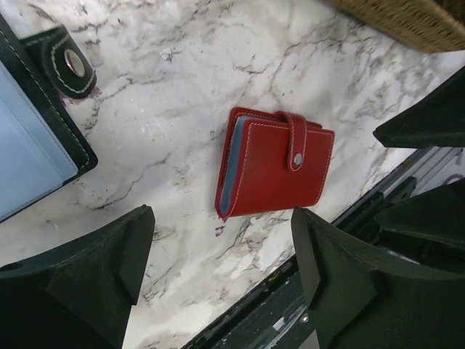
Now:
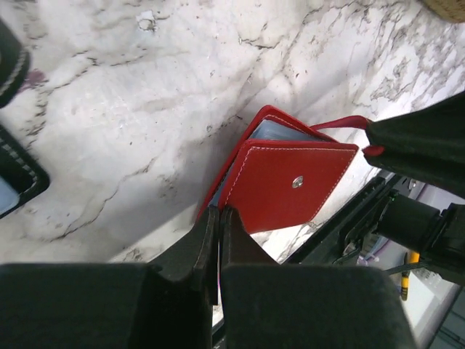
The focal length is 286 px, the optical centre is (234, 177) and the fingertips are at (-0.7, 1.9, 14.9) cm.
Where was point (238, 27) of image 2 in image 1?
[232, 58]
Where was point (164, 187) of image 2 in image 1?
[177, 177]
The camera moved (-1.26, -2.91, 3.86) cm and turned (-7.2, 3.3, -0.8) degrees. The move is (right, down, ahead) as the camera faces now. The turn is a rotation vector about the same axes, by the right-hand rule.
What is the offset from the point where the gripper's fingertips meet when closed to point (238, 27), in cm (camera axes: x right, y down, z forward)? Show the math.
Same point in image 1: (232, 58)
Lens distortion: small
Corrected for the turn = (232, 58) rotated by (7.2, -3.3, 0.8) degrees = (217, 13)
Disparity in x = 217 − 238 = -21 px
Pixels from centre = 217 − 234 = -17 px
Depth = (focal length × move right − pixels from centre × move ahead) ÷ disparity = (286 × (-1.26) − (-17) × 3.86) ÷ (-21) = (-360.36 − (-65.62)) ÷ (-21) = -294.74 ÷ (-21) = 14.0 cm
Right of the camera = (x − centre x) × depth ÷ focal length = (238 − 234) × 14.0 ÷ 286 = 0.2 cm
Down from the camera = (y − centre y) × depth ÷ focal length = (27 − 177) × 14.0 ÷ 286 = -7.3 cm
Offset = (right, down, depth) − fingertips = (0.2, -7.3, 14.0) − (-0.7, 1.9, 14.9) = (0.9, -9.2, -0.9) cm
Between the fingers? no
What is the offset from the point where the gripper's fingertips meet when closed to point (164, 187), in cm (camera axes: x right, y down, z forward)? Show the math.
Same point in image 1: (177, 177)
Lens distortion: small
Corrected for the turn = (177, 177) rotated by (7.2, -3.3, 0.8) degrees = (159, 140)
Disparity in y = 140 − 187 = -47 px
Pixels from centre = 140 − 177 = -37 px
Depth = (focal length × move down − pixels from centre × move ahead) ÷ disparity = (286 × (-2.91) − (-37) × 3.86) ÷ (-47) = (-832.26 − (-142.82)) ÷ (-47) = -689.44 ÷ (-47) = 14.7 cm
Right of the camera = (x − centre x) × depth ÷ focal length = (164 − 234) × 14.7 ÷ 286 = -3.6 cm
Down from the camera = (y − centre y) × depth ÷ focal length = (187 − 177) × 14.7 ÷ 286 = 0.5 cm
Offset = (right, down, depth) − fingertips = (-3.6, 0.5, 14.7) − (-0.7, 1.9, 14.9) = (-2.9, -1.4, -0.2) cm
Between the fingers? maybe
